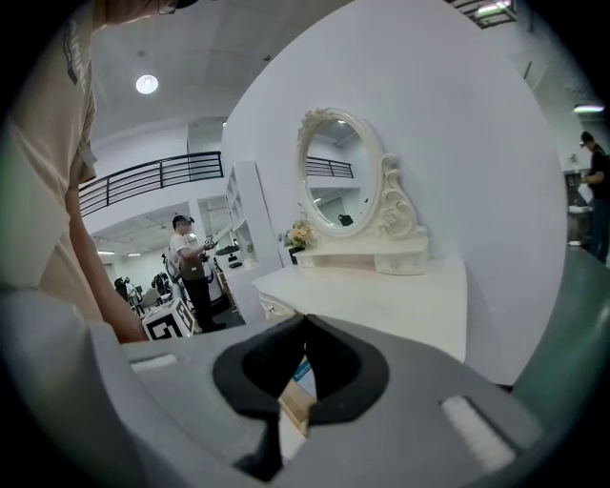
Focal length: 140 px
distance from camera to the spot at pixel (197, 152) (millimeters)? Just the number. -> 3305
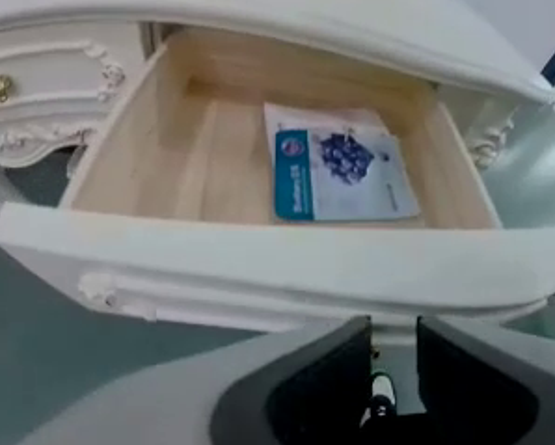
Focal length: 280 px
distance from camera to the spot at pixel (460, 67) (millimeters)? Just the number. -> 217
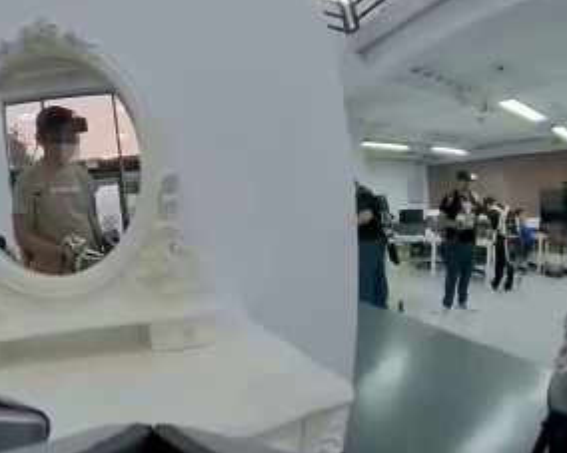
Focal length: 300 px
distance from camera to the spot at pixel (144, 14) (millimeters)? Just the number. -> 740
